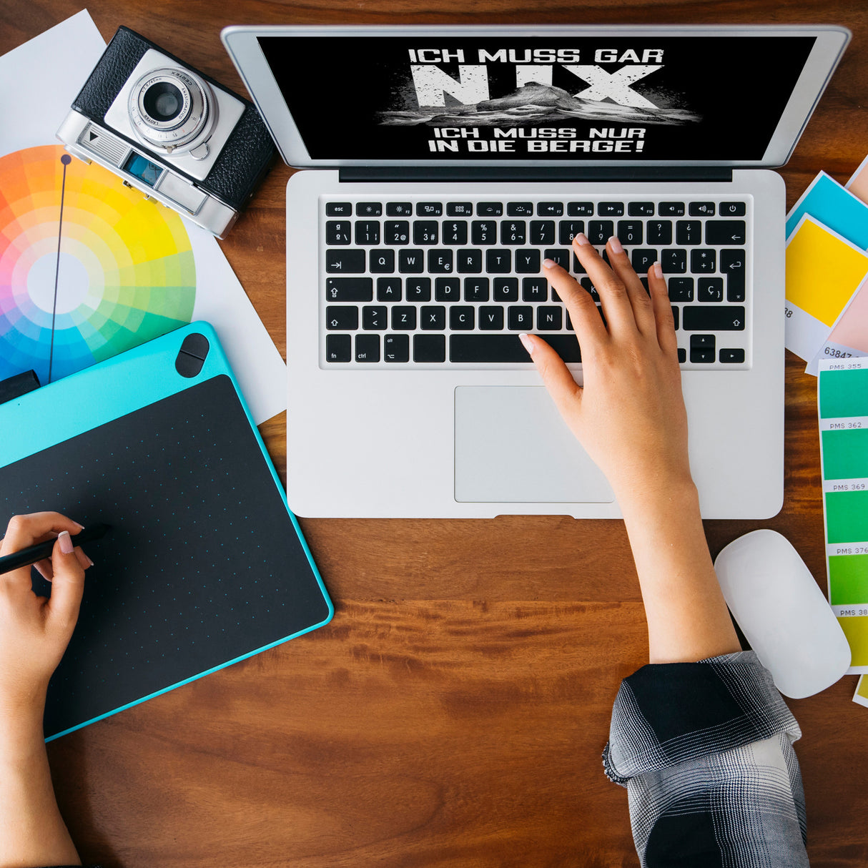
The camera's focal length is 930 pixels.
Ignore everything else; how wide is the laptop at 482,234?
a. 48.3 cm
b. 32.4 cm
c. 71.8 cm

b

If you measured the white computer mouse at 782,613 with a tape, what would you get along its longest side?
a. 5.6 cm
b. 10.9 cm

b

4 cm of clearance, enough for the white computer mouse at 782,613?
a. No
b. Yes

a

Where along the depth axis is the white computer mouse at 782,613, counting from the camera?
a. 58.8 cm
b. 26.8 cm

a

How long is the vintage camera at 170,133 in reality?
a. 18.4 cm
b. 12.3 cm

b

